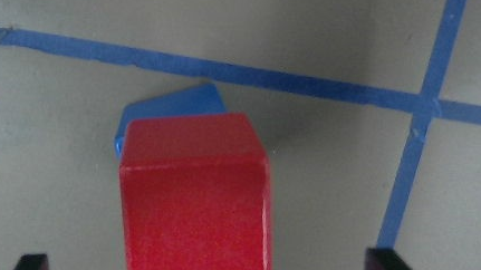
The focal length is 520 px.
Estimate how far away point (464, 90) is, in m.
0.261
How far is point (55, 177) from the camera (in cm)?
27.2
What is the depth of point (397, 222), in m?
0.277
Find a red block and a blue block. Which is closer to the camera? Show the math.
Red block: at (193, 174), depth ≈ 16.2 cm
Blue block: at (201, 99), depth ≈ 23.8 cm
Compare the depths: 16.2 < 23.8
Closer to the camera: red block
